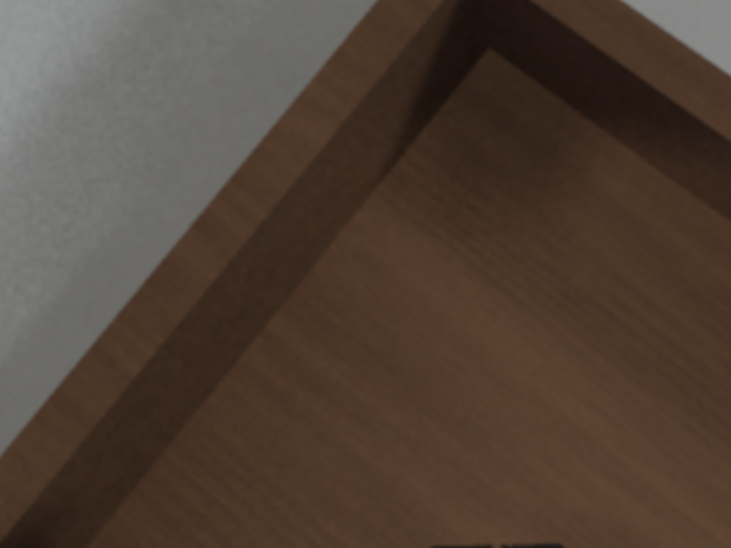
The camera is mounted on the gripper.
(1) how far between the spot at x=117, y=446 and the tray seen at x=604, y=392
Answer in a sentence.
Solution: The distance is about 3.0 in.
(2) Measure the straight-line distance from the spot at x=723, y=482 to the spot at x=244, y=542. Tell me briefly.
Solution: Around 3.0 in.
(3) Estimate the camera's range to the tray seen at x=604, y=392. Tell me briefly.
Solution: Looks like 7.8 in.
(4) Which lies at a shorter distance from the camera: the spot at x=421, y=1 or the spot at x=358, y=408? Tell me briefly.
Solution: The spot at x=421, y=1, it seems.
